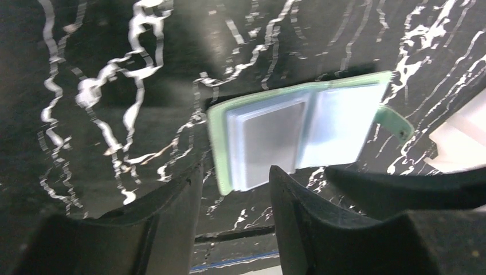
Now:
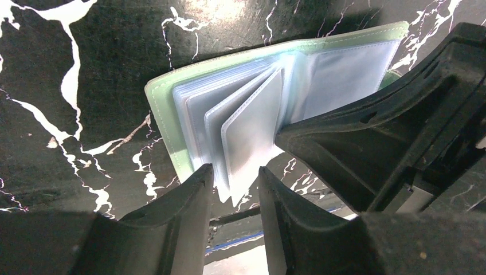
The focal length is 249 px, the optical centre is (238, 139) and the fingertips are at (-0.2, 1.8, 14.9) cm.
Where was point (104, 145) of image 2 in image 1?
[141, 157]
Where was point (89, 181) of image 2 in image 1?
[124, 183]
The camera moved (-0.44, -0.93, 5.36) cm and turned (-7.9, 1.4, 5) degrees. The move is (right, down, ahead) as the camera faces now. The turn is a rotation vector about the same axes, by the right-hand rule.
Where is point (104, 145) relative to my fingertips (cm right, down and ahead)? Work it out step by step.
Same point in image 1: (141, 157)
Lens distortion: small
With the camera's turn undone = (141, 157) rotated by (7.9, -1.4, -5) degrees = (135, 131)
Shift in x = 135 - 104 = 31 px
Pixels from centre = 135 - 238 = -103 px
Depth = (focal length * move right - pixels from centre * move ahead) / shift = (249 * (-0.44) - (-103) * 5.36) / 31 = (-109.56 - (-552.08)) / 31 = 442.52 / 31 = 14.3 cm
Right of the camera = (x - centre x) * depth / focal length = (104 - 238) * 14.3 / 249 = -7.7 cm
Down from the camera = (y - centre y) * depth / focal length = (145 - 139) * 14.3 / 249 = 0.3 cm
Offset = (right, down, depth) - fingertips = (-7.7, 0.3, 14.3) - (-0.2, 1.8, 14.9) = (-7.5, -1.5, -0.6) cm
Would the fingertips close on that exact spot? no
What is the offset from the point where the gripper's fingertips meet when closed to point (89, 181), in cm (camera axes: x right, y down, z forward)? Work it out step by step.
Same point in image 1: (124, 183)
Lens distortion: small
With the camera's turn undone = (124, 183) rotated by (7.9, -1.4, -5) degrees = (121, 158)
Shift in x = 121 - 89 = 32 px
Pixels from centre = 121 - 238 = -117 px
Depth = (focal length * move right - pixels from centre * move ahead) / shift = (249 * (-0.44) - (-117) * 5.36) / 32 = (-109.56 - (-627.12)) / 32 = 517.56 / 32 = 16.2 cm
Right of the camera: about -9.9 cm
Down from the camera: about 2.8 cm
Offset = (right, down, depth) - fingertips = (-9.9, 2.8, 16.2) - (-0.2, 1.8, 14.9) = (-9.7, 1.0, 1.3) cm
Would the fingertips close on that exact spot? no
